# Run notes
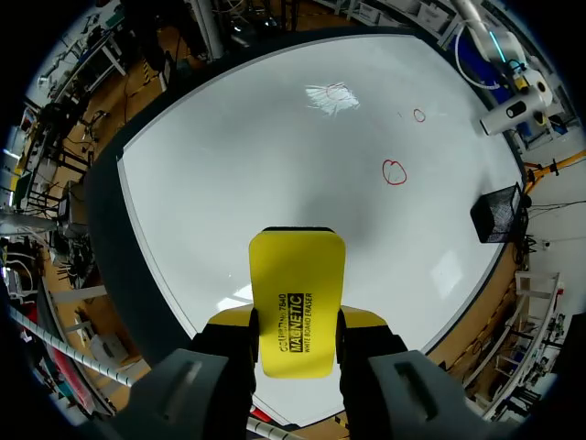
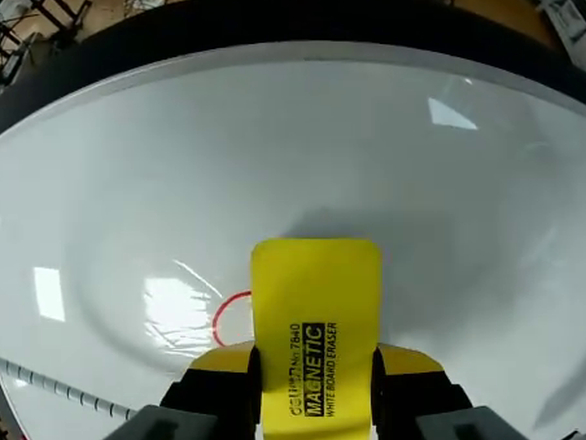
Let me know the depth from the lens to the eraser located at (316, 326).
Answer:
9 centimetres
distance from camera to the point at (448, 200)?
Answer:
13 centimetres
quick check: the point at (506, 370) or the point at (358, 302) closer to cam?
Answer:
the point at (358, 302)
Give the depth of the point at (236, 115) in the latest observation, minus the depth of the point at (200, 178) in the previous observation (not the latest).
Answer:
-9 centimetres
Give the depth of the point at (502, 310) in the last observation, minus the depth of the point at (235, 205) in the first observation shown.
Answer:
-10 centimetres
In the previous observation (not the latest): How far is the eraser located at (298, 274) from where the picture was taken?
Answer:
9 centimetres
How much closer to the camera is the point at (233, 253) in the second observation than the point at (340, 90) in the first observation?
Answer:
11 centimetres
